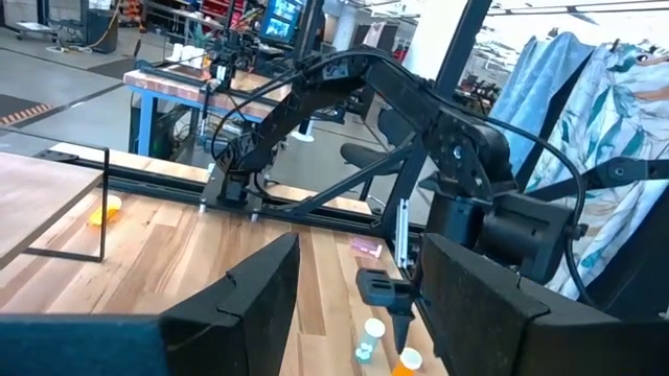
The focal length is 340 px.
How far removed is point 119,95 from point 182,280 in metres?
3.770

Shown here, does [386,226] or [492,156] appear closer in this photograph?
[492,156]

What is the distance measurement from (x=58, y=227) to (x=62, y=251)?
64 mm

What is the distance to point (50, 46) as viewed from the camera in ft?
13.609

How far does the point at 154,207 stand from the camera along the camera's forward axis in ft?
2.146

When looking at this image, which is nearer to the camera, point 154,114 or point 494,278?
point 494,278

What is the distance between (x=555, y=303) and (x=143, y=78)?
1761 millimetres

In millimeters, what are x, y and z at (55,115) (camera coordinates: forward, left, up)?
(2658, 2230, 598)

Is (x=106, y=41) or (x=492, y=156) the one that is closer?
(x=492, y=156)

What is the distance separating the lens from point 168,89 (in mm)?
1529

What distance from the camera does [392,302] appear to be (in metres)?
0.372

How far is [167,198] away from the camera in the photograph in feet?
2.269

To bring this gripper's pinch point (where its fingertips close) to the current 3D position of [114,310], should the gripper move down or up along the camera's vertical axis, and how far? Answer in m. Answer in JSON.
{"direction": "down", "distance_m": 0.135}

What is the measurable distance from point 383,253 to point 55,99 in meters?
3.450

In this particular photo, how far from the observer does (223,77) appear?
1.498 m

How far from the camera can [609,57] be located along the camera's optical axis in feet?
6.334

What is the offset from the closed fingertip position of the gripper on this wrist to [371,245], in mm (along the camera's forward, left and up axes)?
(648, -68, -105)

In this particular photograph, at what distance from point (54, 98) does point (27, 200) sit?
3430 mm

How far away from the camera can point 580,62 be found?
2282mm

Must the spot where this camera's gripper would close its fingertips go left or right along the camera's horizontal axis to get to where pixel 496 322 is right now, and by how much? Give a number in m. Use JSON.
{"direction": "right", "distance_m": 0.022}

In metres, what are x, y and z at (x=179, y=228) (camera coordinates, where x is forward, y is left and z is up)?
(0.618, 0.288, -0.069)

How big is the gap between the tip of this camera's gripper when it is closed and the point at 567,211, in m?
0.291

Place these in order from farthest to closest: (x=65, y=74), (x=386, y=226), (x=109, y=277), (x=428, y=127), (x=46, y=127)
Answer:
(x=65, y=74) → (x=46, y=127) → (x=386, y=226) → (x=109, y=277) → (x=428, y=127)

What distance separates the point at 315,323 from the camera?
0.512 m

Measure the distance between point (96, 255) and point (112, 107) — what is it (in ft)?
10.813

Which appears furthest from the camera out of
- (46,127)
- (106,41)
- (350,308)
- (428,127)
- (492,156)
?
(106,41)

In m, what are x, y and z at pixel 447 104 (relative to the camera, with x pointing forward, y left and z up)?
(0.414, -0.136, 0.105)
